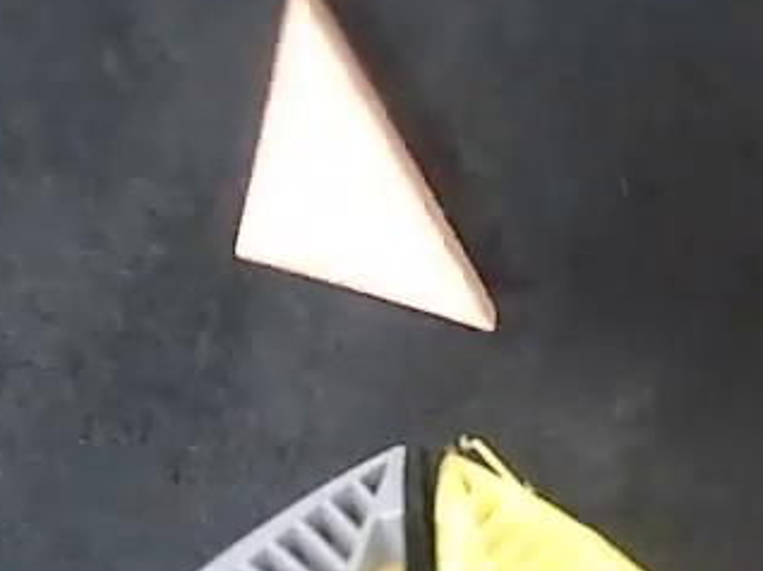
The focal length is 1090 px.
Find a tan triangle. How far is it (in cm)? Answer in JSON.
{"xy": [346, 190], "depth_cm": 14.2}
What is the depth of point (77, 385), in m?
0.155
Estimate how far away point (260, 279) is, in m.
0.149
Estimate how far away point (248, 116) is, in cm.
14.0
